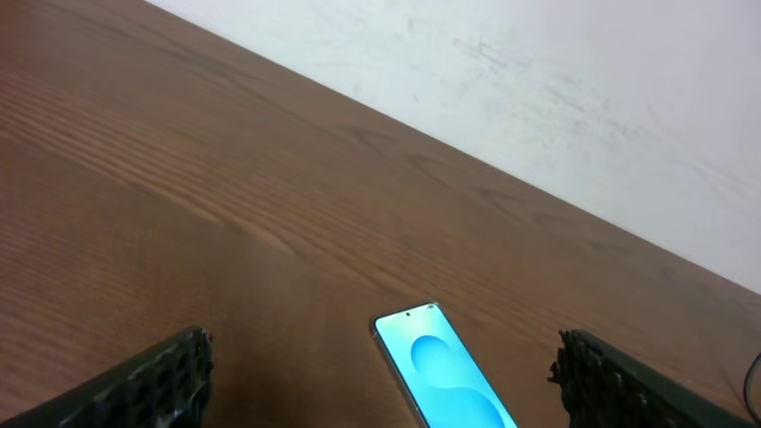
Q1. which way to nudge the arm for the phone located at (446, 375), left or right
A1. That's right.

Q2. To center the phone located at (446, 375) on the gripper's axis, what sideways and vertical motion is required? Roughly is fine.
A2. Move 5 cm right and 15 cm down.

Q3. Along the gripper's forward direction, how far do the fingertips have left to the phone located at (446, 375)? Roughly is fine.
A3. 13 cm ahead.

